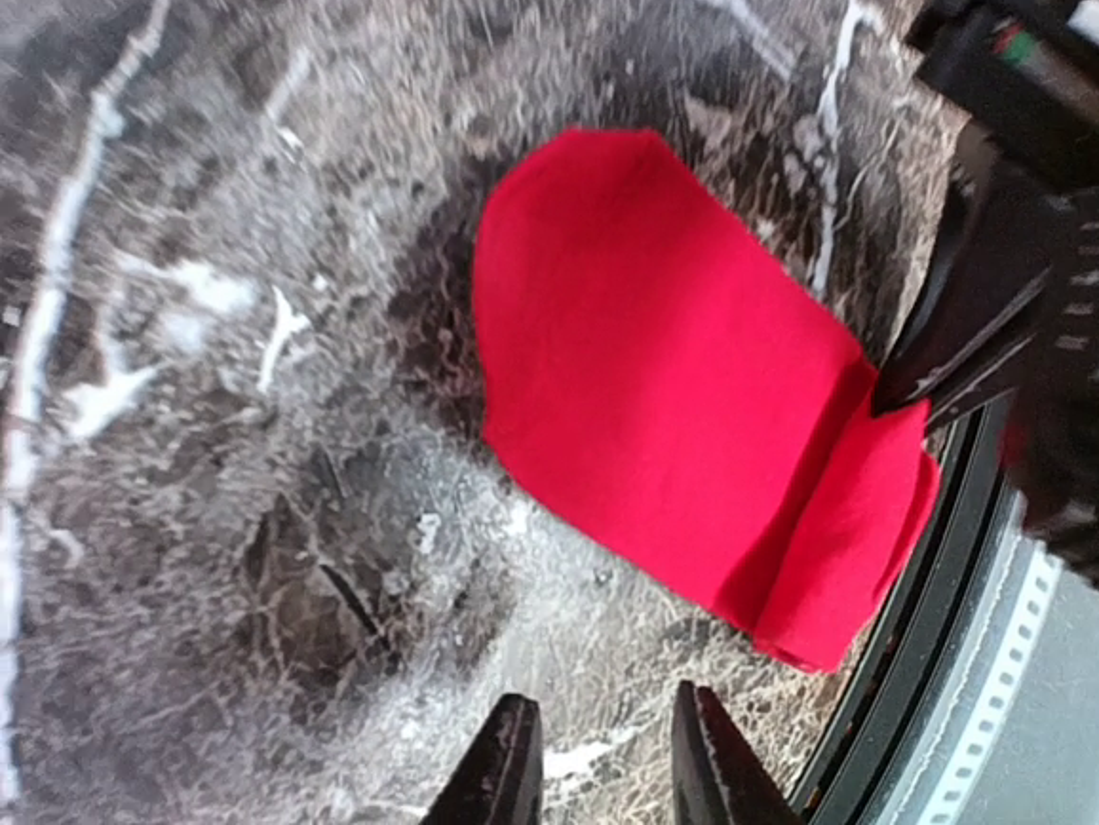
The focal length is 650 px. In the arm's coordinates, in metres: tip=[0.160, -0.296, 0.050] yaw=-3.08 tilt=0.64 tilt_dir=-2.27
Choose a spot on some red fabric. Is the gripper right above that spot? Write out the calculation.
Red fabric: at (677, 402)
Spot straight below the gripper: (514, 630)
Gap right in the picture ~ 0.035 m
Gap up in the picture ~ 0.046 m
Picture right, in the arm's axes = (cos(yaw), sin(yaw)) = (cos(-3.08), sin(-3.08)) = (-0.998, -0.062)
Picture up, in the arm's axes = (-sin(yaw), cos(yaw)) = (0.062, -0.998)
Move = gap right * picture right + gap up * picture up = 0.035 * (-0.998, -0.062) + 0.046 * (0.062, -0.998) = (-0.032, -0.048) m
New position = tip + move = (0.160, -0.296) + (-0.032, -0.048) = (0.128, -0.344) m
Distance to move = sqrt((-0.032)**2 + (-0.048)**2) = 0.058 m
Lined up (within 0.02 m)? 0.058 >= 0.02, so no
